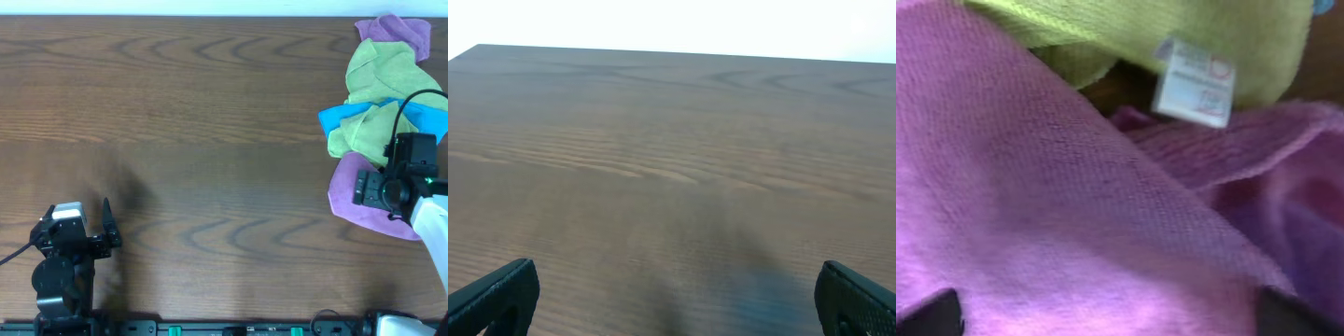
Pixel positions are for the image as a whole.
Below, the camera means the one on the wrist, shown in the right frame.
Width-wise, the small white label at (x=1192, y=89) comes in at 2.2cm.
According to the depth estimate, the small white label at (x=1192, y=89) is 10.0cm from the camera.
